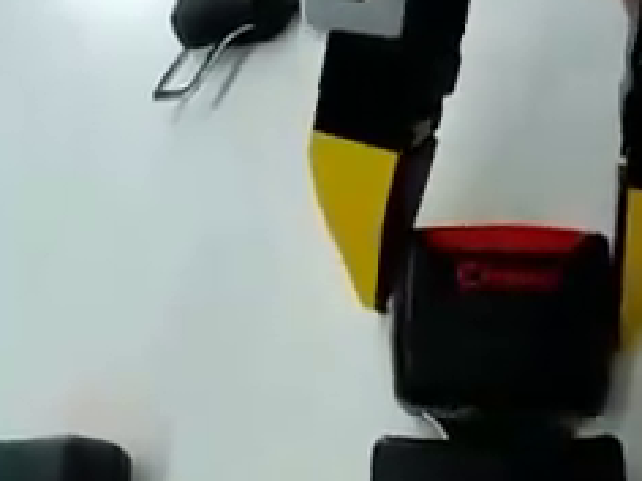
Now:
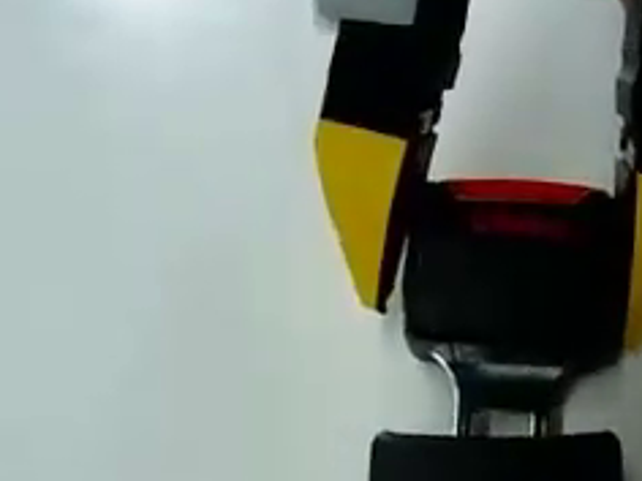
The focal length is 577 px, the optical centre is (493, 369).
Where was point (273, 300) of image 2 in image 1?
[8, 301]
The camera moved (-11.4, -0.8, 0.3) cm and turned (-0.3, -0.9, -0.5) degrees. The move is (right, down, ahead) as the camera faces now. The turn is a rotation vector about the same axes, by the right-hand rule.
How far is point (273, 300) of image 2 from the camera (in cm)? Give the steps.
In image 1: (8, 301)
Lens distortion: too large to triangulate
Estimated depth ≈ 15.7 cm
